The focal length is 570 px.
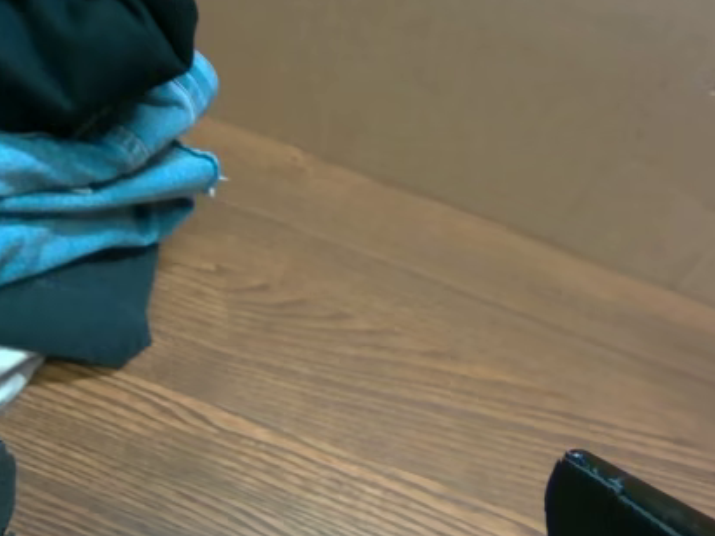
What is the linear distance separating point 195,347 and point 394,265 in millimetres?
210

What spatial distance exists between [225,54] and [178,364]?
0.375 metres

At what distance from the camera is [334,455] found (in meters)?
0.306

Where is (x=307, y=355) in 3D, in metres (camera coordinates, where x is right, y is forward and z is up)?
(-0.033, 0.360, -0.056)

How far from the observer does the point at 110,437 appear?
0.856 feet

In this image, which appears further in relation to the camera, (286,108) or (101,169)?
(286,108)

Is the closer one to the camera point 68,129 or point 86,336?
point 68,129

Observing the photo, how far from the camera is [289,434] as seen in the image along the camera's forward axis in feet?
1.004

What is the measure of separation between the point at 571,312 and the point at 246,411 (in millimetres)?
347

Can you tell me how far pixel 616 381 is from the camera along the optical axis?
47.3 centimetres

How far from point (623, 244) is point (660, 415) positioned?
0.243m

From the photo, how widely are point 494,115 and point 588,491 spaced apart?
0.541 m

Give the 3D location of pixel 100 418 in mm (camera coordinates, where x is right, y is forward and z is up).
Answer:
(-128, 266, -75)

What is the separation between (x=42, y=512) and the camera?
22.1 centimetres

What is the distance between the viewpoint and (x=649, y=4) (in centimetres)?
53.1

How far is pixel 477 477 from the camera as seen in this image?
0.335 m

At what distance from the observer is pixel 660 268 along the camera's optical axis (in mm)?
664

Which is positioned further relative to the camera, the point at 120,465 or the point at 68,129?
the point at 120,465

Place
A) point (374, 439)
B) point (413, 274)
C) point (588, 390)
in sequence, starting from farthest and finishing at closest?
point (413, 274) > point (588, 390) > point (374, 439)

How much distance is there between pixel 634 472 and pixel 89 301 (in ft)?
1.169

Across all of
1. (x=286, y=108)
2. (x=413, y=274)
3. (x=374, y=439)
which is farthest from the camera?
(x=286, y=108)

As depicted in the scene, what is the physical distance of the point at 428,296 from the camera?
47.0cm

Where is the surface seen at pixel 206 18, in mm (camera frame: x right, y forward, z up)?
(-152, 550, 250)
